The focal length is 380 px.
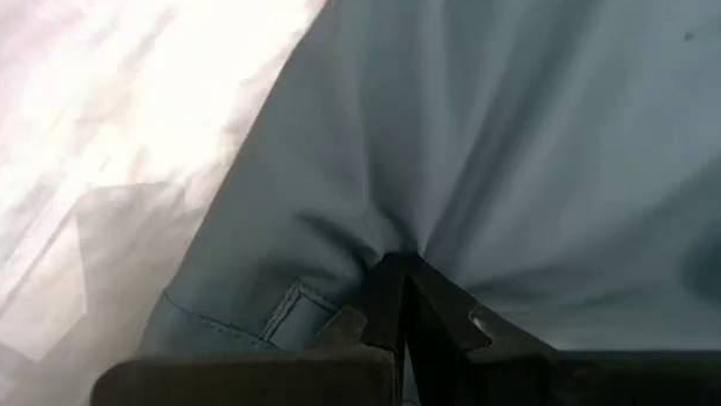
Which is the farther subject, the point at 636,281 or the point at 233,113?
the point at 636,281

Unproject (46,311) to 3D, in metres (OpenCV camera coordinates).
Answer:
(-0.073, 0.025, 0.088)

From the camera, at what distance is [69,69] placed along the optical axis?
0.080 metres

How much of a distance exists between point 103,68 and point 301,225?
0.183 ft

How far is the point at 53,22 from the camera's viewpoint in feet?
0.255

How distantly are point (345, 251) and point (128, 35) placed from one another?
7.1 centimetres

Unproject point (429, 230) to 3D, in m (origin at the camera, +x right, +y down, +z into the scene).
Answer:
(0.020, 0.008, 0.112)

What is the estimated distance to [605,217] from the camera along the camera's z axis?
0.398ft

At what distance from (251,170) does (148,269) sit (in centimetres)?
3.5

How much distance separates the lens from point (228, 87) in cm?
8.8

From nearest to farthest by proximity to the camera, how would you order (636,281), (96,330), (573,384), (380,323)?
(573,384)
(380,323)
(96,330)
(636,281)

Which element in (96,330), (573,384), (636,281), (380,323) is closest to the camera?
(573,384)

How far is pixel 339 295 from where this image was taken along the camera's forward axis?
0.346 feet

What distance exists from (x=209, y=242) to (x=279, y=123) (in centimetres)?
3.5

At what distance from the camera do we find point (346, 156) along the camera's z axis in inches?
4.00

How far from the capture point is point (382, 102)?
102 mm

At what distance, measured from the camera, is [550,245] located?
11.8 cm

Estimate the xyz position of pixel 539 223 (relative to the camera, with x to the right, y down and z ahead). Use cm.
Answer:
(5.6, 0.6, 11.7)

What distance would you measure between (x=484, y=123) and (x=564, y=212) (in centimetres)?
3.9

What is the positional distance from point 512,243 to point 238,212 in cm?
8.1

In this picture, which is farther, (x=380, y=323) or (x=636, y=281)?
(x=636, y=281)

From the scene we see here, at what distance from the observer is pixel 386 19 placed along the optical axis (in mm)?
97
